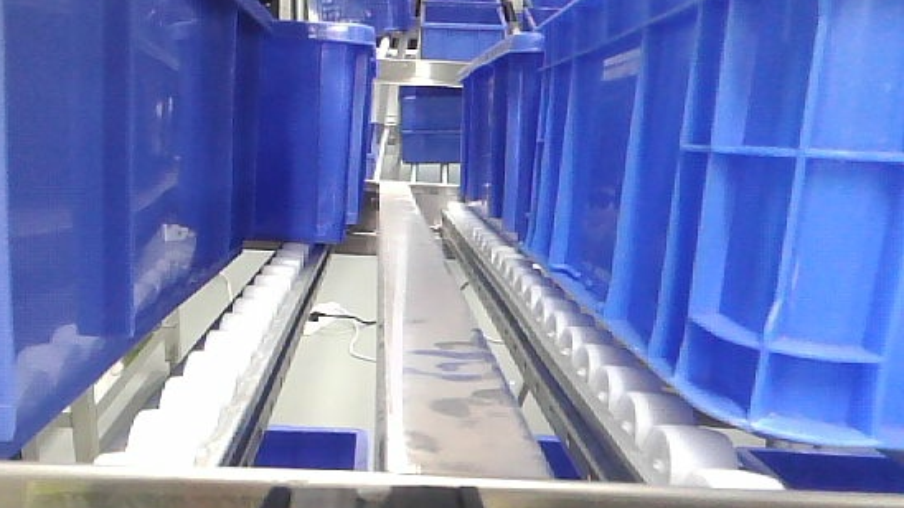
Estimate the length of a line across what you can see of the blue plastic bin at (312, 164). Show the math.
Actual span ≈ 17.4 cm
Opposite edges: (308, 241), (320, 24)
Span in pixels = √((320 − 308)² + (241 − 24)²) = 217 px
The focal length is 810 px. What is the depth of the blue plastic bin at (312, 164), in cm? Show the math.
Distance = focal length × actual span ÷ span in pixels = 810 × 17.4 ÷ 217 = 64.9 cm
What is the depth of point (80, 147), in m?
0.269
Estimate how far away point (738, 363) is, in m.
0.256
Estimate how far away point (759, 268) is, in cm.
24.6
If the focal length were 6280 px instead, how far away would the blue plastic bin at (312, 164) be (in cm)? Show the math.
Distance = focal length × actual span ÷ span in pixels = 6280 × 17.4 ÷ 217 = 503.6 cm
